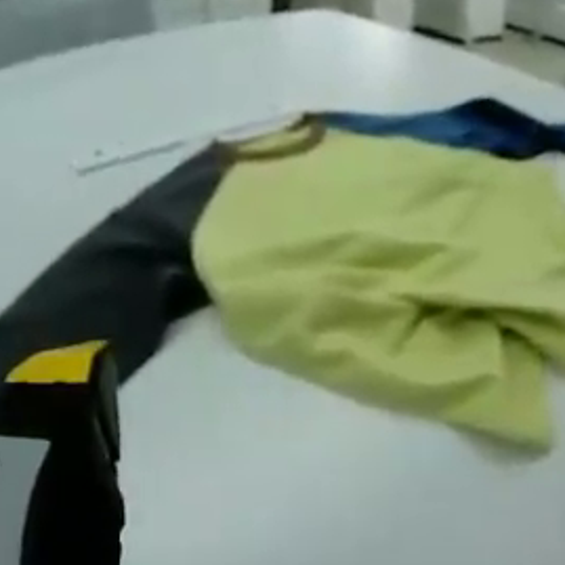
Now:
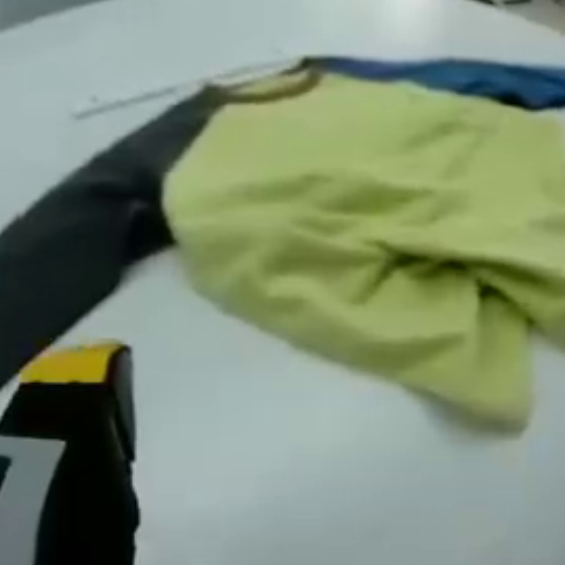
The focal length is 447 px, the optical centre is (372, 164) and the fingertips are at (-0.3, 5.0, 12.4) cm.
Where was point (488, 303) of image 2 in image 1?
[509, 345]
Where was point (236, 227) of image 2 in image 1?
[274, 287]
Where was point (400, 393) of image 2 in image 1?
[441, 431]
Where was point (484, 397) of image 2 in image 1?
[515, 425]
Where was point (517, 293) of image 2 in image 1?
[533, 334]
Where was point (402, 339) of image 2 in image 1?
[438, 383]
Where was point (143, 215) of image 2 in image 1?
[179, 277]
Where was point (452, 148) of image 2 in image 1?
[457, 203]
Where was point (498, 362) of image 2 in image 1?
[522, 395]
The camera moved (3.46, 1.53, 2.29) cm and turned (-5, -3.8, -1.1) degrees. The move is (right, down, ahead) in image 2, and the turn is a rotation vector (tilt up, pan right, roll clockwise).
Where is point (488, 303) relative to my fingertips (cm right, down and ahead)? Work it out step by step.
Match in image 1: (509, 345)
Lens distortion: too large to triangulate
Depth ≈ 23.0 cm
Right of the camera ≈ 6.3 cm
Down from the camera ≈ 7.6 cm
From the fingertips = (right, down, depth) − fingertips = (6.3, 7.6, 23.0) − (-0.3, 5.0, 12.4) = (6.6, 2.6, 10.6) cm
Between the fingers? no
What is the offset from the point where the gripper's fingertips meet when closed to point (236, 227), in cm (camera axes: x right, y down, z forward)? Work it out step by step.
Match in image 1: (274, 287)
Lens distortion: small
With the camera's turn undone = (274, 287) rotated by (5, 3.8, 1.1) degrees = (304, 243)
Shift in x = 304 − 236 = 68 px
Pixels from centre = 304 − 372 = -68 px
Depth = (focal length × move right − pixels from centre × move ahead) / shift = (447 × 3.46 − (-68) × 2.29) / 68 = (1546.62 − (-155.72)) / 68 = 1702.34 / 68 = 25.0 cm
Right of the camera ≈ -8.0 cm
Down from the camera ≈ 3.7 cm
From the fingertips = (right, down, depth) − fingertips = (-8.0, 3.7, 25.0) − (-0.3, 5.0, 12.4) = (-7.7, -1.3, 12.6) cm
Between the fingers? no
